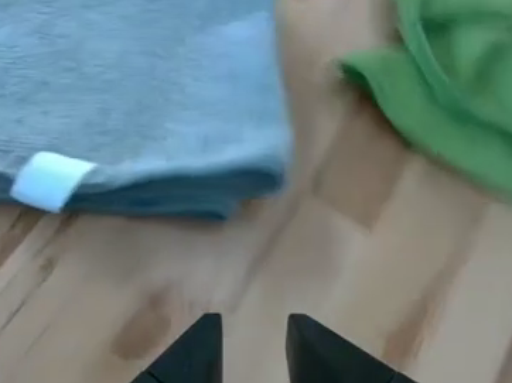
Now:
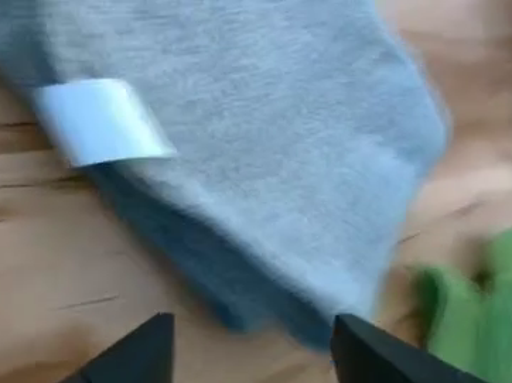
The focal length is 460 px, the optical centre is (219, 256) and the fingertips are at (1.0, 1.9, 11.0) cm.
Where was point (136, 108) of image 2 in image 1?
[61, 155]
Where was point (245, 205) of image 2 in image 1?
[168, 145]
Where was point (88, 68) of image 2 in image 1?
[20, 160]
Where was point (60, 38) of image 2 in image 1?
out of view
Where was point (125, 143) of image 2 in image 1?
[70, 178]
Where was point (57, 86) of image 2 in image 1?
[16, 182]
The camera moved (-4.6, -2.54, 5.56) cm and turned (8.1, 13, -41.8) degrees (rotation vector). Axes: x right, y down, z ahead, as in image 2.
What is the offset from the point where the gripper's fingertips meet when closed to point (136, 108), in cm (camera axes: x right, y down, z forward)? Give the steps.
Match in image 1: (61, 155)
Lens distortion: small
Corrected for the turn = (61, 155) rotated by (-8.1, -13, 41.8) degrees = (46, 91)
Disparity in x = 46 - 136 = -90 px
Pixels from centre = 46 - 219 = -173 px
Depth = (focal length * move right - pixels from centre * move ahead) / disparity = (460 * (-4.6) - (-173) * 5.56) / (-90) = (-2116 - (-961.88)) / (-90) = -1154.12 / (-90) = 12.8 cm
Right of the camera = (x - centre x) * depth / focal length = (136 - 219) * 12.8 / 460 = -2.3 cm
Down from the camera = (y - centre y) * depth / focal length = (108 - 256) * 12.8 / 460 = -4.1 cm
Offset = (right, down, depth) - fingertips = (-2.3, -4.1, 12.8) - (1.0, 1.9, 11.0) = (-3.3, -6.0, 1.8) cm
Between the fingers? no
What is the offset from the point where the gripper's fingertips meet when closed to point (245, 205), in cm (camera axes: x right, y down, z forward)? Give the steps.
Match in image 1: (168, 145)
Lens distortion: small
Corrected for the turn = (168, 145) rotated by (-8.1, -13, 41.8) degrees = (137, 162)
Disparity in x = 137 - 245 = -108 px
Pixels from centre = 137 - 219 = -82 px
Depth = (focal length * move right - pixels from centre * move ahead) / disparity = (460 * (-4.6) - (-82) * 5.56) / (-108) = (-2116 - (-455.92)) / (-108) = -1660.08 / (-108) = 15.4 cm
Right of the camera = (x - centre x) * depth / focal length = (245 - 219) * 15.4 / 460 = 0.9 cm
Down from the camera = (y - centre y) * depth / focal length = (205 - 256) * 15.4 / 460 = -1.7 cm
Offset = (right, down, depth) - fingertips = (0.9, -1.7, 15.4) - (1.0, 1.9, 11.0) = (-0.1, -3.6, 4.4) cm
Between the fingers? no
